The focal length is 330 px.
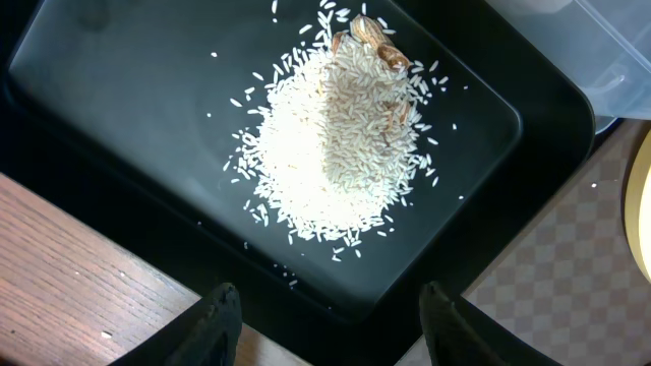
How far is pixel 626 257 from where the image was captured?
0.686 ft

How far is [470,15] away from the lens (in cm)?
14.8

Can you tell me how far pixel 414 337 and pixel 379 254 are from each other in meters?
0.050

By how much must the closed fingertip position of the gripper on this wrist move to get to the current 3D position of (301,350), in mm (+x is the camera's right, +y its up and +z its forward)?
(-13, -55, 80)

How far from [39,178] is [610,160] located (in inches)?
12.12

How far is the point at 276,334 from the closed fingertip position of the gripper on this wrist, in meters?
0.094

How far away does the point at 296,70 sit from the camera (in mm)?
177

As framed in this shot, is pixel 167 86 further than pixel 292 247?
No

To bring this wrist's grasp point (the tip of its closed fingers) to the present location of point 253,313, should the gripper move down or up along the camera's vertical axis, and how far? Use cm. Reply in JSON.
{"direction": "down", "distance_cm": 3.5}

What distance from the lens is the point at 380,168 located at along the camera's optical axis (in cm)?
18.8

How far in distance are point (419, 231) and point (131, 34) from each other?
19.5cm

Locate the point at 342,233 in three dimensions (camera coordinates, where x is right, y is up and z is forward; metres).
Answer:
(0.009, -0.030, 0.200)

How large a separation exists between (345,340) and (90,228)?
153mm

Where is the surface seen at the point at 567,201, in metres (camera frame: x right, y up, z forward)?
(0.145, -0.011, 0.199)

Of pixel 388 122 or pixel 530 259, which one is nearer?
pixel 388 122

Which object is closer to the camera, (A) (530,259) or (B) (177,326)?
(B) (177,326)

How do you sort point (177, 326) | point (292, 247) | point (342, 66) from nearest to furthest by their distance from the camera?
point (177, 326)
point (342, 66)
point (292, 247)

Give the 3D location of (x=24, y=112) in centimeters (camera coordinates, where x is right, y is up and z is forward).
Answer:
(-16.8, 3.9, 18.1)

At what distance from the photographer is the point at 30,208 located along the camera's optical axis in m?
0.195

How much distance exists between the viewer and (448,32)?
0.552 feet

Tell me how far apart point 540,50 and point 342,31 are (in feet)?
0.356

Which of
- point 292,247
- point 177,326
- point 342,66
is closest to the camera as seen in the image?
point 177,326

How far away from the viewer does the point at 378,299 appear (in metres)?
0.212

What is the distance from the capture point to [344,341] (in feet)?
0.666

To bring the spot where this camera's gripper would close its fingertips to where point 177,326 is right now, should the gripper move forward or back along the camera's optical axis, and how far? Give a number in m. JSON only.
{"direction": "back", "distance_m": 0.029}

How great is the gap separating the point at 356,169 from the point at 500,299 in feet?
0.430

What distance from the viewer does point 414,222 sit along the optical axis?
0.200 metres
